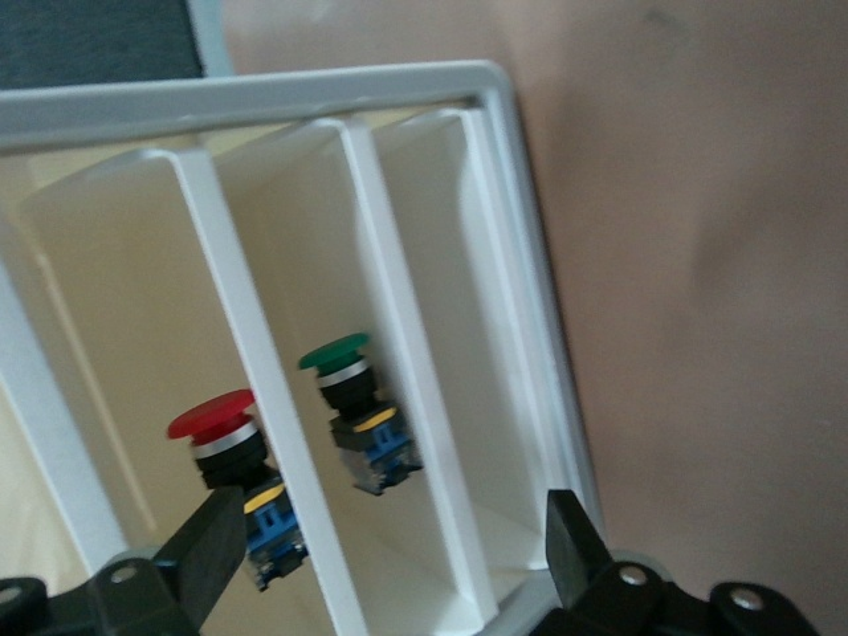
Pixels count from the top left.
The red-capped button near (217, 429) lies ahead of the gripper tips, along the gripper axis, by 5 centimetres.
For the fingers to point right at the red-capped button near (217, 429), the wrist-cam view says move up.
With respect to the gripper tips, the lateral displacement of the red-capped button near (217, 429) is 8 centimetres left.
